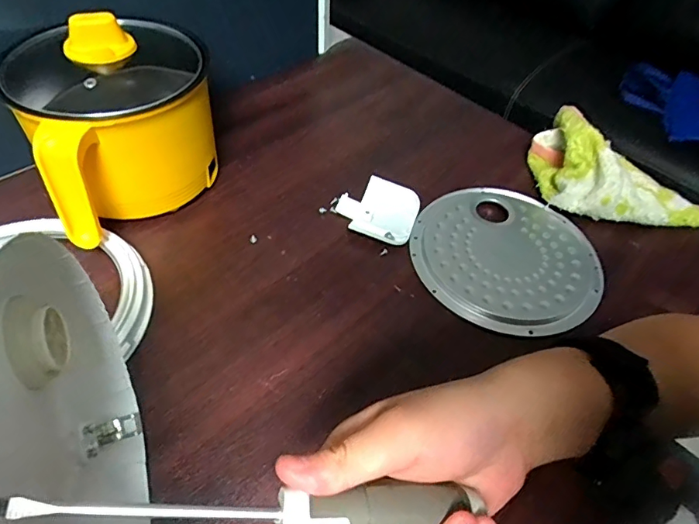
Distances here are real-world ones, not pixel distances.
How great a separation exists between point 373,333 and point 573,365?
0.18 meters

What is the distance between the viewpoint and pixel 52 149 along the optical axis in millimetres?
363

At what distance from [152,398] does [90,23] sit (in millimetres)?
306

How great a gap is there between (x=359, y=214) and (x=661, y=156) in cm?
110.7

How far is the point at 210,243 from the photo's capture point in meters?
0.47

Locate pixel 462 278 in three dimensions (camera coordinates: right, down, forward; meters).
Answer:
(0.105, 0.015, 0.450)

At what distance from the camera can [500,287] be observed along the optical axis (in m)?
0.44

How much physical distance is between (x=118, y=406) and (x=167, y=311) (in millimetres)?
103

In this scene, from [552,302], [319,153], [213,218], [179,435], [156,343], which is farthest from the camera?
[319,153]

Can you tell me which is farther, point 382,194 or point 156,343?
point 382,194

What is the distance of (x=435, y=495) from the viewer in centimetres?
20.3

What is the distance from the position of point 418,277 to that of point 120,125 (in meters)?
0.29

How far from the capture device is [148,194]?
0.45 metres

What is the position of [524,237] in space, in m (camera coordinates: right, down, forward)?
(0.178, -0.025, 0.492)

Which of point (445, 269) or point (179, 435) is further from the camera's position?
point (445, 269)

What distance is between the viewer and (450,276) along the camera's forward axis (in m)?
0.45

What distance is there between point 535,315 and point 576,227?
138mm

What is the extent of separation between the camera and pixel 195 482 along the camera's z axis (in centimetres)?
32.5

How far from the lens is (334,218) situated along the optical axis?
1.636 ft

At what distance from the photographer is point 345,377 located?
385mm

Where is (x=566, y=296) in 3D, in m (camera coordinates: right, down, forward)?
(0.199, 0.032, 0.443)

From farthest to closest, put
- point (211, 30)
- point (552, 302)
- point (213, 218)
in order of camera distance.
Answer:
point (211, 30) → point (213, 218) → point (552, 302)

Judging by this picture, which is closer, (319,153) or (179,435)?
(179,435)
